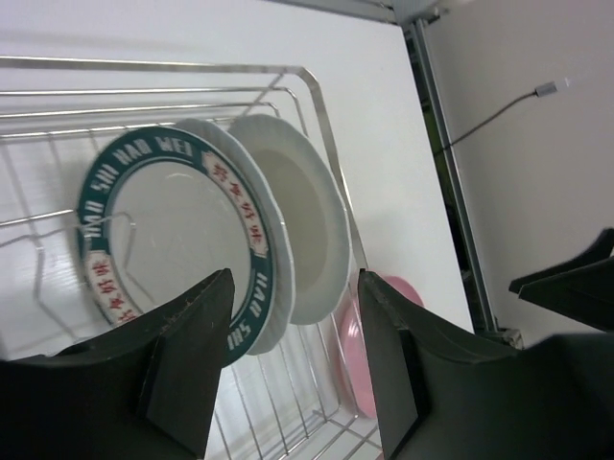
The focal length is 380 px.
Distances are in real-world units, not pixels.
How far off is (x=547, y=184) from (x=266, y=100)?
2.081 feet

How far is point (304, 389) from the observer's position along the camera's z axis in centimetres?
44.7

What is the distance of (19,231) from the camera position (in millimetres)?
285

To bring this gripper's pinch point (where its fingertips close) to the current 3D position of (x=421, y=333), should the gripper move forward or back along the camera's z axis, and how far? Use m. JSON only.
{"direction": "back", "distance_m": 0.068}

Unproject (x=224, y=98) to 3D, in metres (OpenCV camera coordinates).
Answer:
(-0.097, -0.150, 0.424)

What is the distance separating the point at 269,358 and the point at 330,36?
0.46 meters

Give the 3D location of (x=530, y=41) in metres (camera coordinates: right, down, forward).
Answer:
(0.432, -0.373, 0.733)

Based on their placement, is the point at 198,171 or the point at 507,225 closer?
the point at 198,171

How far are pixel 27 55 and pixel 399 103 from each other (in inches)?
20.81

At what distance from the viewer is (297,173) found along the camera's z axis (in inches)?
10.94

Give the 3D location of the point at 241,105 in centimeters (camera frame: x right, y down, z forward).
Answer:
(-8.1, -14.6, 43.7)

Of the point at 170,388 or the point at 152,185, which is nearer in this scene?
the point at 170,388

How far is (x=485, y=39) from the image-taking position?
30.97 inches

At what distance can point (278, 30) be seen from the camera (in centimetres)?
48.9

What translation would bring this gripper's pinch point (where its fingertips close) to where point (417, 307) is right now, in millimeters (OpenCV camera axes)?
(36, 2, -48)

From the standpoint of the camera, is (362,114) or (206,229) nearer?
(206,229)

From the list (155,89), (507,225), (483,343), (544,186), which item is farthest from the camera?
(507,225)

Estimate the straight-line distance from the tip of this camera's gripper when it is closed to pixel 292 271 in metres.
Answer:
0.08

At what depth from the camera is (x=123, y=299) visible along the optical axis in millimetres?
304

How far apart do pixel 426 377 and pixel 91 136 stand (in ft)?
1.16

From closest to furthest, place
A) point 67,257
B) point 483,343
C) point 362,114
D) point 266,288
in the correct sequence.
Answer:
1. point 483,343
2. point 266,288
3. point 67,257
4. point 362,114

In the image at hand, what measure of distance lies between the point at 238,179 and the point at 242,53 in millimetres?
281

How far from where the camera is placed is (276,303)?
0.793ft

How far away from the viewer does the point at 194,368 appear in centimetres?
10.1

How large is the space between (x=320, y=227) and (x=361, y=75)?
1.338 ft

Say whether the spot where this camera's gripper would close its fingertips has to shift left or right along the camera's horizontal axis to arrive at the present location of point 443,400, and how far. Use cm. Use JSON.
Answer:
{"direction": "right", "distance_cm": 2.8}

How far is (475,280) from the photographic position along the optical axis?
3.011ft
